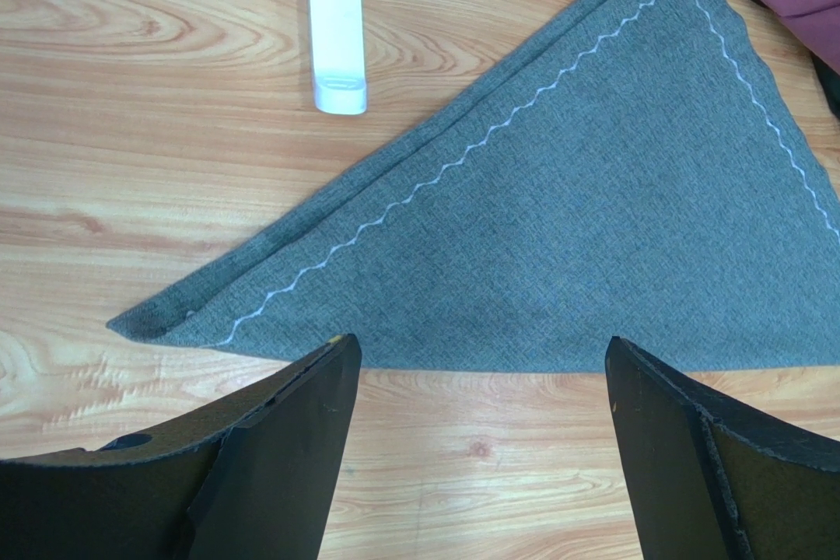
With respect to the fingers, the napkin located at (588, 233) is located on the right.
